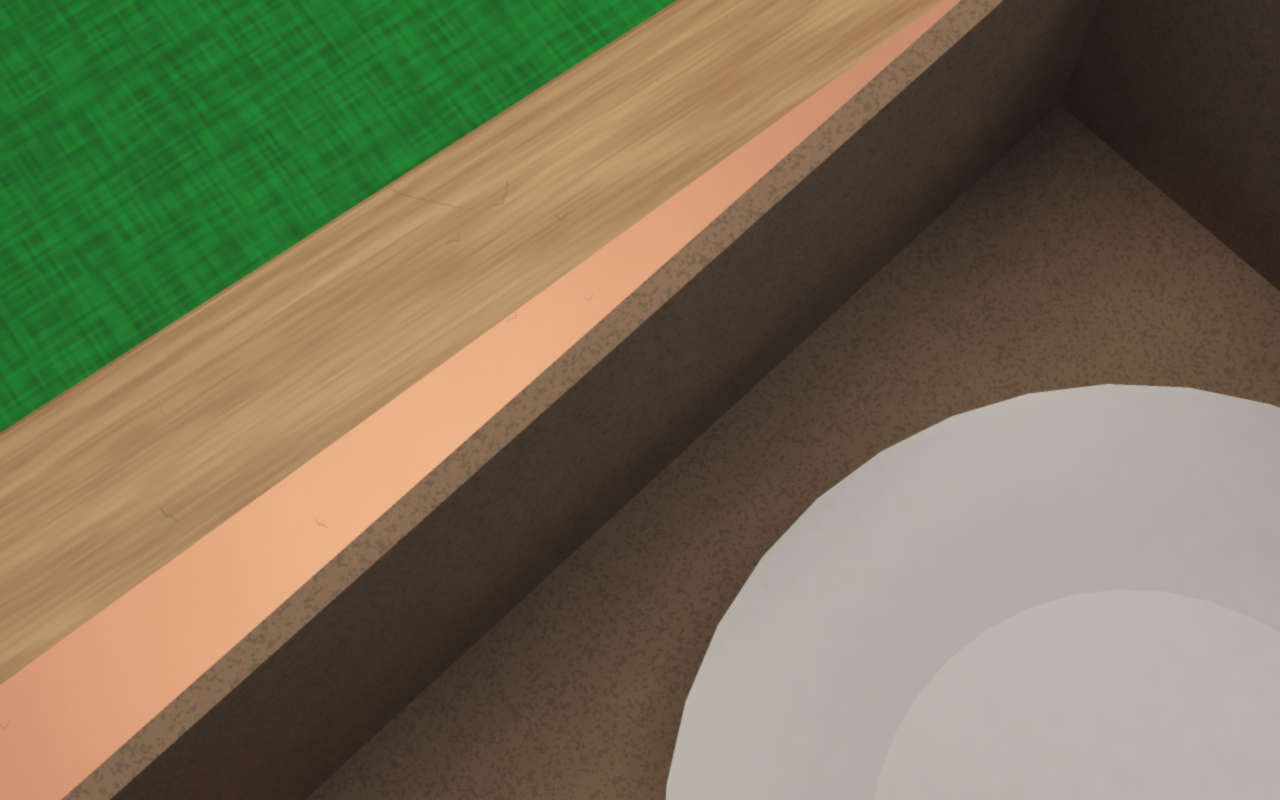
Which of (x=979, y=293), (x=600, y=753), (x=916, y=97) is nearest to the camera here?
(x=916, y=97)

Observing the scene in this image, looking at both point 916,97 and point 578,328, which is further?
point 578,328

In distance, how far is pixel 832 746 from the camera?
0.500 m

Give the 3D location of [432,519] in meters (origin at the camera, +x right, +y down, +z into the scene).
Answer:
(-0.045, 0.026, 0.416)

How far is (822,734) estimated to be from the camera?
1.642 ft

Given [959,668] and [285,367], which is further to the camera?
[285,367]

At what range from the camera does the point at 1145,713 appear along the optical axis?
50.6 cm

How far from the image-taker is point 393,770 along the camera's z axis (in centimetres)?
51.0

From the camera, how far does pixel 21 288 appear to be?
1.277 m

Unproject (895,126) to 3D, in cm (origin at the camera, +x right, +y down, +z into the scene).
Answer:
(6.2, -6.6, 46.0)

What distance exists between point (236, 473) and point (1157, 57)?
280mm

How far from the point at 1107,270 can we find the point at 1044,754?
14.3 cm

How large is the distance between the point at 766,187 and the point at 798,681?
0.140 meters

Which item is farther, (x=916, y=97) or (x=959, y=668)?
(x=959, y=668)

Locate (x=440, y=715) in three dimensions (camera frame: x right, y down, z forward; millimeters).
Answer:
(-54, 85, 514)

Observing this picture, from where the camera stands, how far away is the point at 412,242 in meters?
0.566

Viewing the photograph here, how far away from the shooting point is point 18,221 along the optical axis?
129.3 cm

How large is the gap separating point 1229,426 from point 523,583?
0.195m

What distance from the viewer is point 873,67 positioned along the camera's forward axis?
0.581 meters

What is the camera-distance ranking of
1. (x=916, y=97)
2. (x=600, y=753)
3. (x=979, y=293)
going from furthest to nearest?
1. (x=979, y=293)
2. (x=600, y=753)
3. (x=916, y=97)

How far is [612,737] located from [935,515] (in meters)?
0.105

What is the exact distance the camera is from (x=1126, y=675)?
509 mm

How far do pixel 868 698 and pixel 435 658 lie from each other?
115 mm
